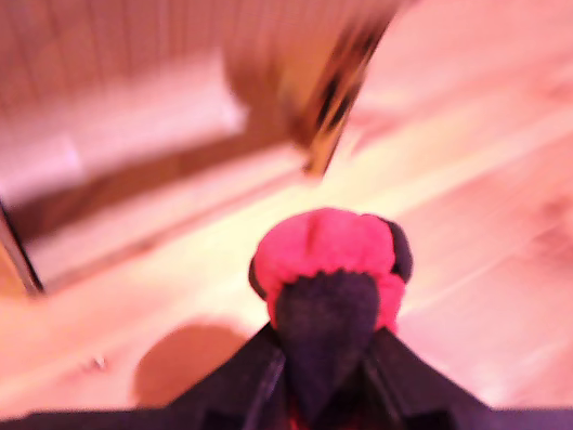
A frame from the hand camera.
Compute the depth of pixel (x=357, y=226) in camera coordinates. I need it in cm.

Approximately 10.8 cm

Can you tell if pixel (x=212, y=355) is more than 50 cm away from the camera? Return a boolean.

False

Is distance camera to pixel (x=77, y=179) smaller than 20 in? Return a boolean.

True

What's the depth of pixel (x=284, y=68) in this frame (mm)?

Approximately 242 mm

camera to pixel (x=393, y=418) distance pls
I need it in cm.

Approximately 7.6 cm

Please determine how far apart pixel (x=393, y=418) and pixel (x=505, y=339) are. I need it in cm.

Approximately 18.2 cm

